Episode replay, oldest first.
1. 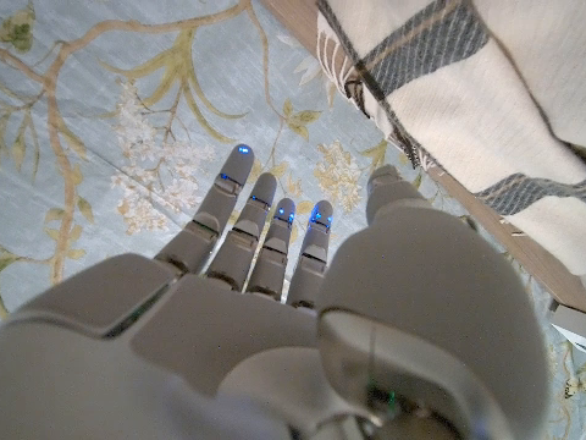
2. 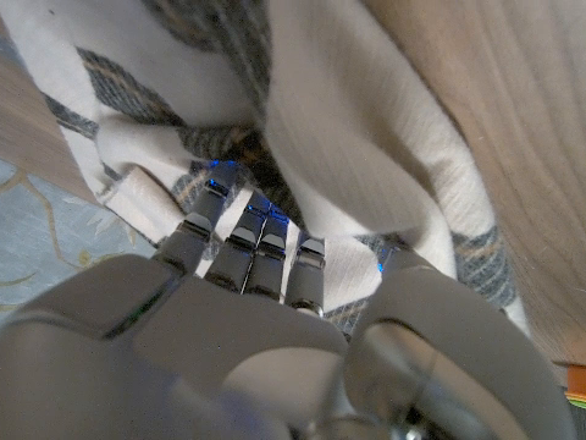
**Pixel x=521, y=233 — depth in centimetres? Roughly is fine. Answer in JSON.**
{"estimate_cm": 17}

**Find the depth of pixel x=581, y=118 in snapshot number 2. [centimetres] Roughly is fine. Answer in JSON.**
{"estimate_cm": 11}

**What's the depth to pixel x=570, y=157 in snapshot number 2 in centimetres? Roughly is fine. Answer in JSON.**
{"estimate_cm": 13}

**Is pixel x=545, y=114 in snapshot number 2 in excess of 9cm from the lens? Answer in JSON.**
{"estimate": true}

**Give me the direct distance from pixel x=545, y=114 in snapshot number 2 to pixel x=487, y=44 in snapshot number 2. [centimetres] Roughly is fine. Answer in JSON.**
{"estimate_cm": 4}

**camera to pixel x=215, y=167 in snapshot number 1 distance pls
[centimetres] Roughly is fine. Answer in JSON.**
{"estimate_cm": 34}

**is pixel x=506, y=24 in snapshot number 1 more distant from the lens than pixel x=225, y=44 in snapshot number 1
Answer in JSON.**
{"estimate": false}

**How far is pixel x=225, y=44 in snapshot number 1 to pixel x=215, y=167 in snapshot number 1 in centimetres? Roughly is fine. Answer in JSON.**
{"estimate_cm": 13}

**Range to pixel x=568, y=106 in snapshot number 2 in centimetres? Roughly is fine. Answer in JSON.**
{"estimate_cm": 11}

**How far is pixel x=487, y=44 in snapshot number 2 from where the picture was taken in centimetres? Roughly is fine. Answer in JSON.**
{"estimate_cm": 10}

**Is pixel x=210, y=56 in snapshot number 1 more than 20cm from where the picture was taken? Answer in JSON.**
{"estimate": true}

